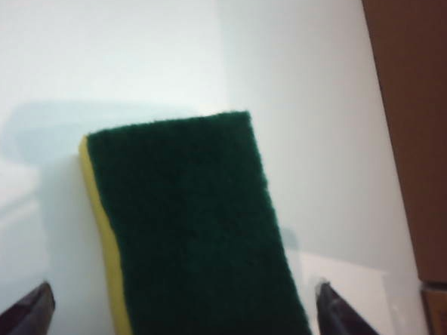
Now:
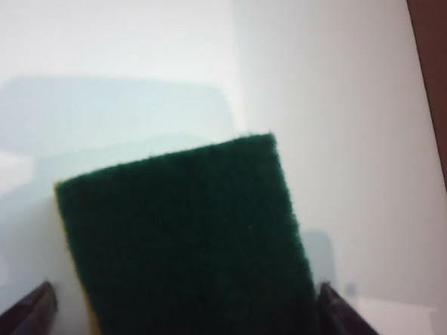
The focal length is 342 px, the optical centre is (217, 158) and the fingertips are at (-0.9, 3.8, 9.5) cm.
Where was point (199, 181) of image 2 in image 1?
[191, 142]
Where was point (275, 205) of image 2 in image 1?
[249, 165]
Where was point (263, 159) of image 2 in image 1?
[240, 130]
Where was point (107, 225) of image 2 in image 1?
[123, 166]
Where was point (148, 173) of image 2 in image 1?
[153, 133]
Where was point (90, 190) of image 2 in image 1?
[112, 141]
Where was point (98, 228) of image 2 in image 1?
[117, 168]
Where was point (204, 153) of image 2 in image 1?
[195, 122]
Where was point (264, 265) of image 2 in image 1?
[238, 207]
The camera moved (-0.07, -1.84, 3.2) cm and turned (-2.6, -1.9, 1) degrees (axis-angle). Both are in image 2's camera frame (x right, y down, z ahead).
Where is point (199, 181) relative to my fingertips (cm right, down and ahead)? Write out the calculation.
In image 1: (191, 142)
Lens distortion: small
With the camera's turn undone = (191, 142) rotated by (2.6, 1.9, -1) degrees = (202, 127)
Parallax in y = 127 - 181 = -54 px
Pixels from centre = 127 - 158 = -31 px
Depth = (focal length · move down - pixels from centre · move ahead) / parallax = (342 · (-1.84) - (-31) · 3.2) / (-54) = (-629.28 - (-99.2)) / (-54) = -530.08 / (-54) = 9.8 cm
Right of the camera = (x - centre x) · depth / focal length = (199 - 217) · 9.8 / 342 = -0.5 cm
Down from the camera = (y - centre y) · depth / focal length = (181 - 158) · 9.8 / 342 = 0.7 cm
Offset = (right, down, depth) - fingertips = (-0.5, 0.7, 9.8) - (-0.9, 3.8, 9.5) = (0.4, -3.1, 0.3) cm
If I closed now, would that point be between the fingertips? no
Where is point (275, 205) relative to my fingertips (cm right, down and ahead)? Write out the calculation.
In image 1: (249, 165)
Lens distortion: small
With the camera's turn undone = (249, 165) rotated by (2.6, 1.9, -1) degrees = (260, 149)
Parallax in y = 149 - 205 = -56 px
Pixels from centre = 149 - 158 = -9 px
Depth = (focal length · move down - pixels from centre · move ahead) / parallax = (342 · (-1.84) - (-9) · 3.2) / (-56) = (-629.28 - (-28.8)) / (-56) = -600.48 / (-56) = 10.7 cm
Right of the camera = (x - centre x) · depth / focal length = (275 - 217) · 10.7 / 342 = 1.8 cm
Down from the camera = (y - centre y) · depth / focal length = (205 - 158) · 10.7 / 342 = 1.5 cm
Offset = (right, down, depth) - fingertips = (1.8, 1.5, 10.7) - (-0.9, 3.8, 9.5) = (2.7, -2.3, 1.2) cm
If I closed now, would that point be between the fingertips? no
